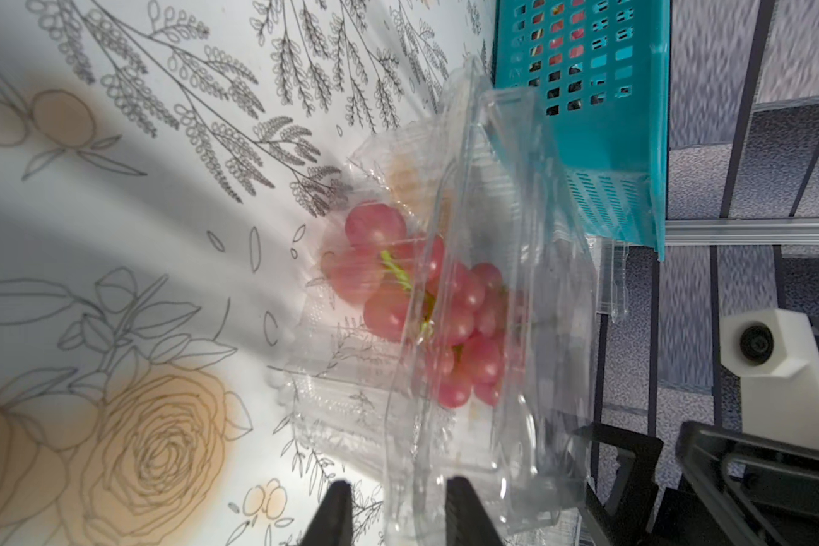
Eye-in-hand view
Along the tool axis, the teal basket near x=583, y=11 sits beyond the tool tip by 23.3 centimeters.
According to the wrist camera, the teal basket near x=583, y=11 sits relative to the claw's center line at 9.5 centimeters up.
The lateral correction needed for the teal basket near x=583, y=11 is to the right.
